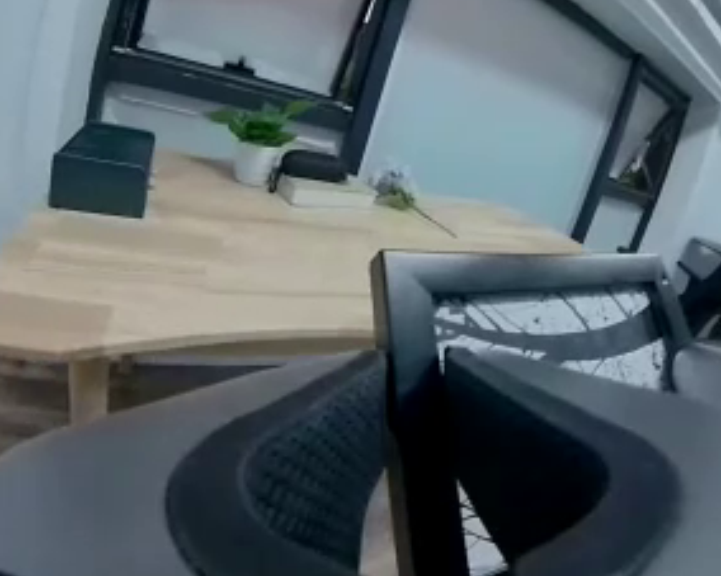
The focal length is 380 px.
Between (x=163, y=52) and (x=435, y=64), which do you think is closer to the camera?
(x=163, y=52)

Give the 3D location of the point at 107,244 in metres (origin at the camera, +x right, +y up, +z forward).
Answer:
(-0.332, 0.040, 0.470)

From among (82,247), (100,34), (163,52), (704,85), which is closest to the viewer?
(82,247)

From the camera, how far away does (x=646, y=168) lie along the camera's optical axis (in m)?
2.42

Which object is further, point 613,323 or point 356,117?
point 356,117

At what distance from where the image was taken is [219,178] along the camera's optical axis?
81.1 cm

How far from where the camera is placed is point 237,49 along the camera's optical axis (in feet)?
3.95

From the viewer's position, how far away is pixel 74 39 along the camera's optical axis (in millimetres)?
706

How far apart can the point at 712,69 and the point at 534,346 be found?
10.103 feet

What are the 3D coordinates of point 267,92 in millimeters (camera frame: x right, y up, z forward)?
(-338, 651, 1190)

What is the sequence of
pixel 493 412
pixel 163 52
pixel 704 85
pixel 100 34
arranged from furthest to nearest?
pixel 704 85, pixel 163 52, pixel 100 34, pixel 493 412

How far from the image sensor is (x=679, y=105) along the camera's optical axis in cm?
207.1

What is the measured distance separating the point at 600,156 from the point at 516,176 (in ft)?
2.44

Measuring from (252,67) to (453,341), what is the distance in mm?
1478

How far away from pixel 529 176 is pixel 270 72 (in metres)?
1.44

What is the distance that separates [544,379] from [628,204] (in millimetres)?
3136

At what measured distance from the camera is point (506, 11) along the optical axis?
4.340 ft

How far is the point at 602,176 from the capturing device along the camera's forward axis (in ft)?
6.74

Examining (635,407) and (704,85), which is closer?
(635,407)

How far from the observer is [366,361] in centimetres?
10.7

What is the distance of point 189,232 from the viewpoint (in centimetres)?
56.5

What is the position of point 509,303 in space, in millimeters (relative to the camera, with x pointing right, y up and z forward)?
(50, -7, 126)

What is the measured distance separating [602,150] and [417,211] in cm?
182.2
